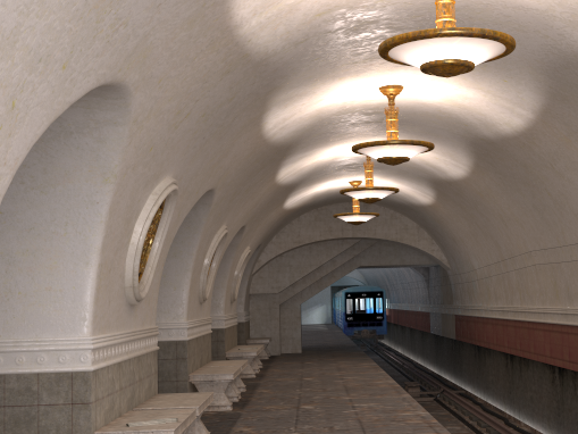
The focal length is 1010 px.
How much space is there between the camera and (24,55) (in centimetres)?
478

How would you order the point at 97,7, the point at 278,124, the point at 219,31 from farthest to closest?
the point at 278,124
the point at 219,31
the point at 97,7

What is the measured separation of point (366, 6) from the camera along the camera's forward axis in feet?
28.2

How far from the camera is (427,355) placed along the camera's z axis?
34624 millimetres

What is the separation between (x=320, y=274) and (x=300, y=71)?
18.1m

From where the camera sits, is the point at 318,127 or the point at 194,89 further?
the point at 318,127

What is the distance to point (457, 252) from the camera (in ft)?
79.3

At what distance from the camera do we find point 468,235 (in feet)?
70.5

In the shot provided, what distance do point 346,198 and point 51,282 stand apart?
1782 cm

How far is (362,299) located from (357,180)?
28.4 m

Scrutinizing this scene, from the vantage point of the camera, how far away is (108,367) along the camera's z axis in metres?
8.47

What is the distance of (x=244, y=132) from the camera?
11348mm

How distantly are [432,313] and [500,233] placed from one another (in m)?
14.2

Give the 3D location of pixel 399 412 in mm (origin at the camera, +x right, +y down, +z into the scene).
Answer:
(1401, 2489, 12731)

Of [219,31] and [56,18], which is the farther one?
[219,31]

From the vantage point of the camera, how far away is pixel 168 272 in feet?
45.4

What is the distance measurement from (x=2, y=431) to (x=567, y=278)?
31.0ft

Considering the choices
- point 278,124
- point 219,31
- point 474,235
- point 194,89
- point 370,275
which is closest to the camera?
point 219,31

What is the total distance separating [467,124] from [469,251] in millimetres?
9235

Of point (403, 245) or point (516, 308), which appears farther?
point (403, 245)

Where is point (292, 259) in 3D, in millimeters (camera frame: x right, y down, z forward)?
(106, 1149, 27320)

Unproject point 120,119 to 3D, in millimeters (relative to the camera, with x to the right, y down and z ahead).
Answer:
(-1159, -675, 7133)

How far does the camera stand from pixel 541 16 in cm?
857
